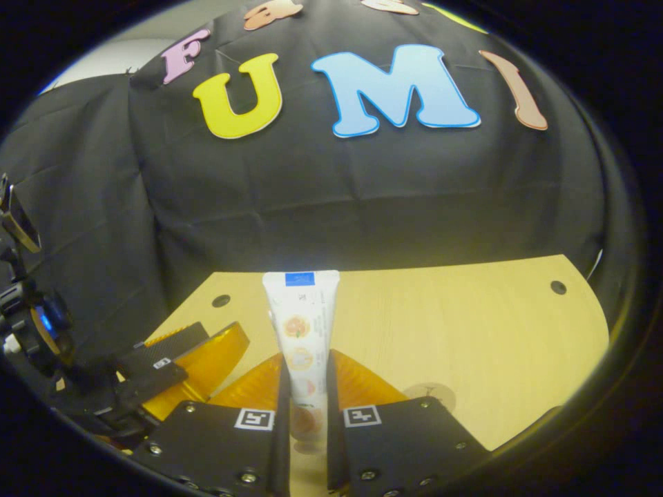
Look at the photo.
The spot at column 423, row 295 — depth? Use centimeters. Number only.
43.9
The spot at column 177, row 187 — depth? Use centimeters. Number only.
63.6
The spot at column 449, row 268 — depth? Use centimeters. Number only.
51.0
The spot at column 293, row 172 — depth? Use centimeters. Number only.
55.6
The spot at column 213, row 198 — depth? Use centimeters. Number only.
64.0
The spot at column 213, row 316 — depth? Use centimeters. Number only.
44.9
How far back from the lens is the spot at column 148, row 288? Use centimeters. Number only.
67.9
